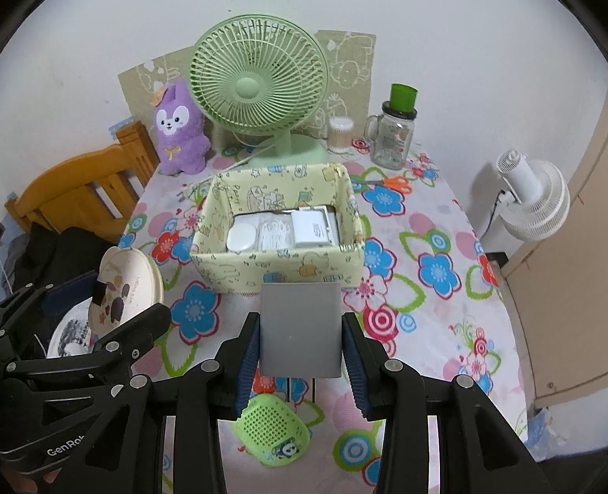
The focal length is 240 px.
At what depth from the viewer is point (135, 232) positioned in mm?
405

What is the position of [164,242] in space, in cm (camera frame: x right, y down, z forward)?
(-25.0, -1.0, 38.6)

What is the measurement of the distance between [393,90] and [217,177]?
351mm

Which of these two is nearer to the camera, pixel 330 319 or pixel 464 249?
pixel 330 319

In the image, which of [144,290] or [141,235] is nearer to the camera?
[144,290]

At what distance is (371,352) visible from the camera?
0.273 feet

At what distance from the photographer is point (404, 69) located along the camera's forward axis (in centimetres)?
41.5

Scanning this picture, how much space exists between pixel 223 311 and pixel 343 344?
248 mm

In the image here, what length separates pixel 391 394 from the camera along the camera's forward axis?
6.4 centimetres

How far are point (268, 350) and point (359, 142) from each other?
57.1 centimetres

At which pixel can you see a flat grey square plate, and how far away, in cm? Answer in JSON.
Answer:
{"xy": [301, 335], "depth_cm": 10.5}

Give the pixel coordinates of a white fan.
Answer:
(534, 201)

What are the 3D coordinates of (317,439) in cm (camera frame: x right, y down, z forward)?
(1.7, 21.8, 21.3)

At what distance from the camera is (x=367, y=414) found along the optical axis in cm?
6.1

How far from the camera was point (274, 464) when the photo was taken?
188 millimetres

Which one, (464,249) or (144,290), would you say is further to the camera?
(464,249)

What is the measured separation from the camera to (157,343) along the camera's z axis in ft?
0.919

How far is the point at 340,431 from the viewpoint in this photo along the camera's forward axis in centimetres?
21.8

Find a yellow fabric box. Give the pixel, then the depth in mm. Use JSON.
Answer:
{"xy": [279, 266], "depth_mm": 264}

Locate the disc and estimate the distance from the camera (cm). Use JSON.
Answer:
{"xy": [125, 280], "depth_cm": 12.7}

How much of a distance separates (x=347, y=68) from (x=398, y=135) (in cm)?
19.6
